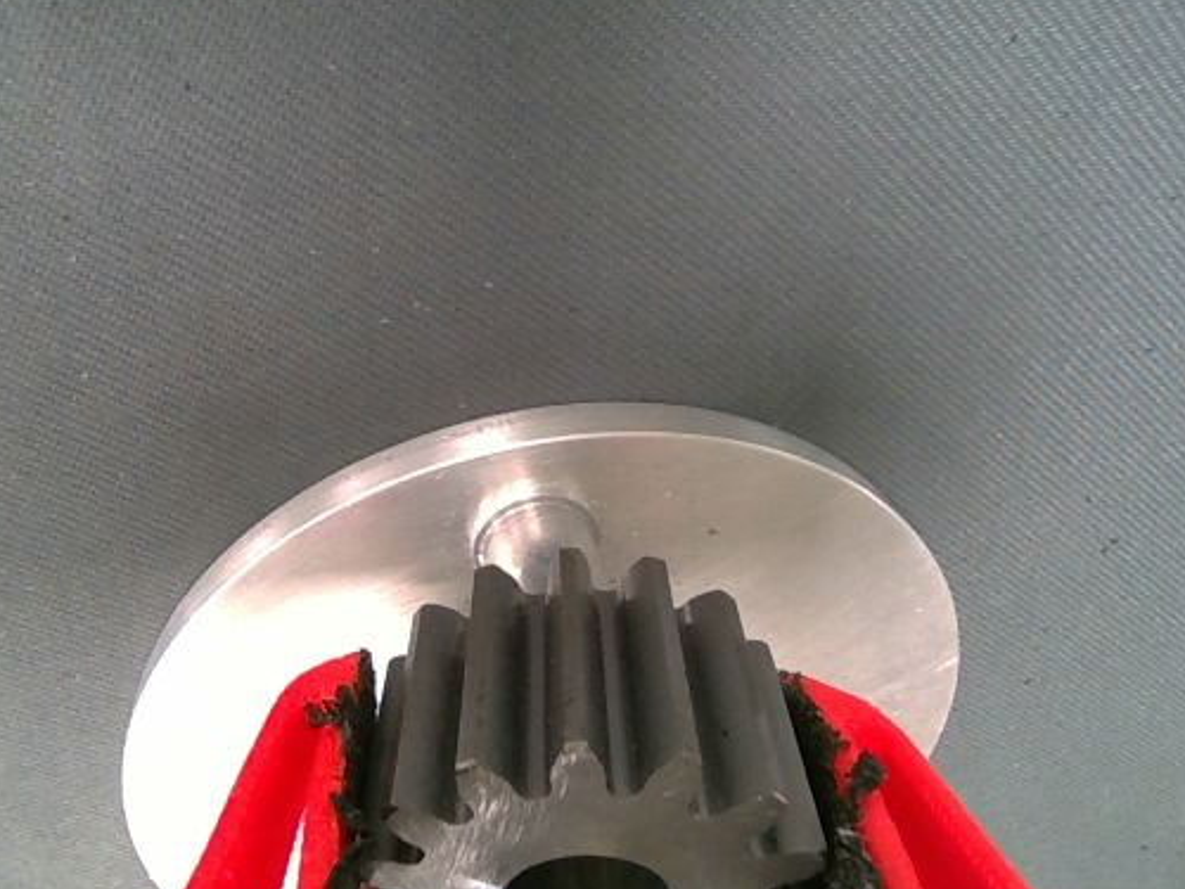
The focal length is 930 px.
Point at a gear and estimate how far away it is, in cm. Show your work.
Location: (598, 828)
Edges: (370, 766), (811, 800)
Size in pixels = sqrt((811 - 370)^2 + (800 - 766)^2) = 442 px
Real size: about 3.8 cm
Distance = focal length * real size / size in pixels = 930 * 3.8 / 442 = 8.0 cm
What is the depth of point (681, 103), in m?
0.099
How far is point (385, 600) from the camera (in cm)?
12.4
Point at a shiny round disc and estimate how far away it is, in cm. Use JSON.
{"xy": [754, 515], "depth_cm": 12.5}
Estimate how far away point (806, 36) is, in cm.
9.7
